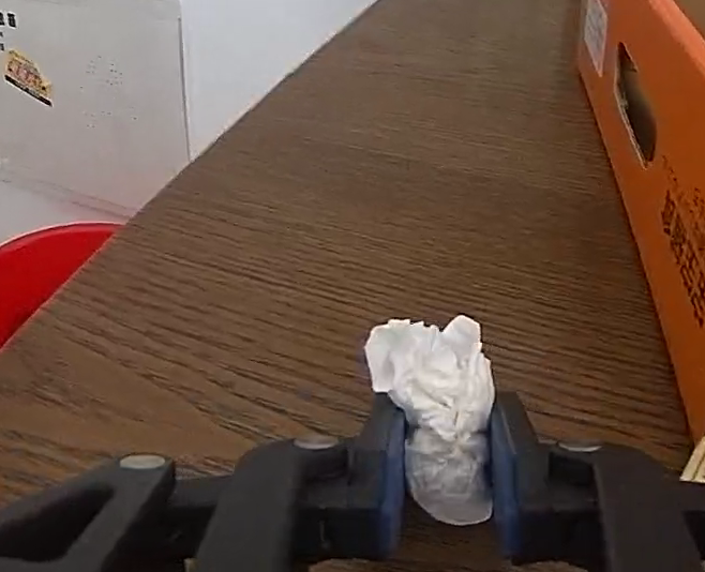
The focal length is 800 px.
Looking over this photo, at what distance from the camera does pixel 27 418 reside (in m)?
0.180

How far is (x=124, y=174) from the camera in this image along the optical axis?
1022 millimetres

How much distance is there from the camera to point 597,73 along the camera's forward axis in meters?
0.293

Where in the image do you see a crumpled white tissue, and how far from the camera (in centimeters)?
[441, 406], 13.2 centimeters

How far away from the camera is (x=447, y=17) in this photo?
38.3 centimetres

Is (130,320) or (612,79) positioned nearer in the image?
(130,320)

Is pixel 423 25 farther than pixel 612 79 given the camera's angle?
Yes

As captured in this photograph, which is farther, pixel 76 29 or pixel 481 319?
pixel 76 29

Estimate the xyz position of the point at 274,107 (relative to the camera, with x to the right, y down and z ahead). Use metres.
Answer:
(-0.031, -0.068, 0.303)

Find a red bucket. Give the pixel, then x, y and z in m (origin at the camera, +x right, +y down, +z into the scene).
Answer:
(13, 294), at (-0.441, 0.017, 0.976)

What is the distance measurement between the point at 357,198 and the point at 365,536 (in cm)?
16.7

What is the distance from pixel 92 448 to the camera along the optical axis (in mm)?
173

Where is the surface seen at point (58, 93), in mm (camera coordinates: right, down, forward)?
(-391, -242, 981)

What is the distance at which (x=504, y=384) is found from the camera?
0.627 ft

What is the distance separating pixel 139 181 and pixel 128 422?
88.3 centimetres

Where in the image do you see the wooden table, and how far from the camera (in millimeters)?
(350,160), 273 millimeters

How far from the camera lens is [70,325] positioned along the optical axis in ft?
0.672

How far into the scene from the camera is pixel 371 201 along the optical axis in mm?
252

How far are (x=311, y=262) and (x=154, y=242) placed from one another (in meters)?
0.048

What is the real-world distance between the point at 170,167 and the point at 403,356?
890 millimetres
